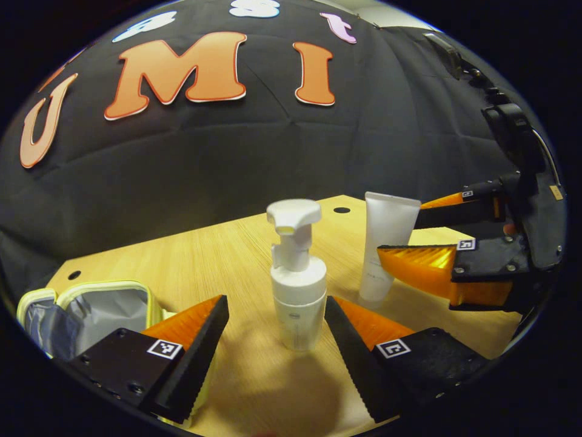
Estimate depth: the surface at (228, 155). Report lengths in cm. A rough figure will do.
49 centimetres
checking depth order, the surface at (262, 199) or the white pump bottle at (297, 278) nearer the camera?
the white pump bottle at (297, 278)
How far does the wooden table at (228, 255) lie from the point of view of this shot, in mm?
410 millimetres
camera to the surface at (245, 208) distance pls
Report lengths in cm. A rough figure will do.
59 centimetres
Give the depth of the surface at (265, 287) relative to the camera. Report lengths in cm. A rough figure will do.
31 centimetres
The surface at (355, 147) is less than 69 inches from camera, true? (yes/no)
yes
